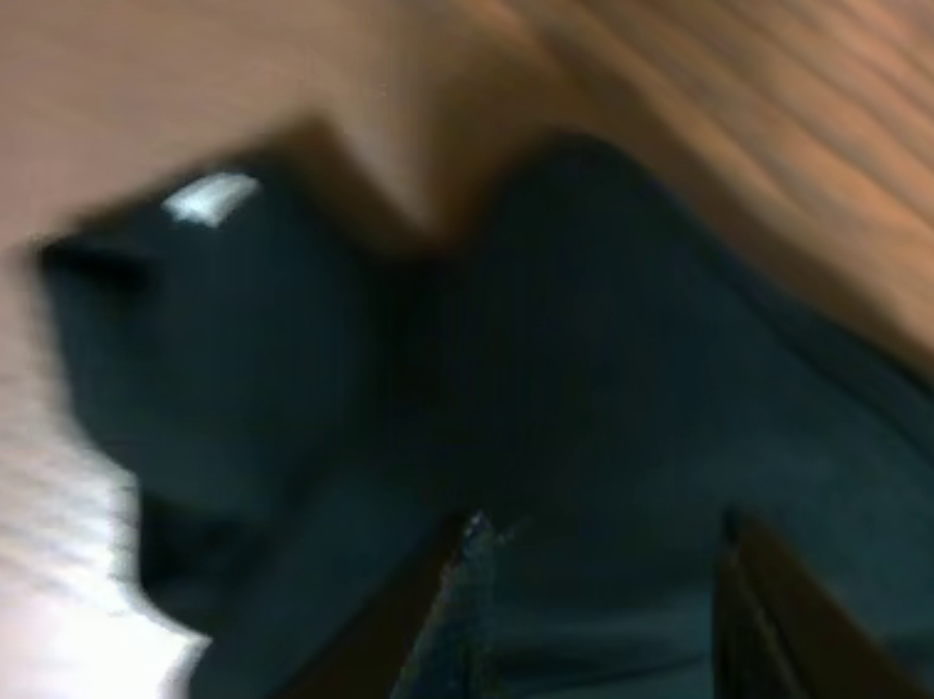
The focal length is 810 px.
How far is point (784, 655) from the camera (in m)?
0.07
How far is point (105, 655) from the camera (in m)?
0.20
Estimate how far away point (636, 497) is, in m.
0.24
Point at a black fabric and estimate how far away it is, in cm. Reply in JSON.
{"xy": [572, 381], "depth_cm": 22.9}
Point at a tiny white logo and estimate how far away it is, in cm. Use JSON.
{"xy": [203, 201], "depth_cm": 20.5}
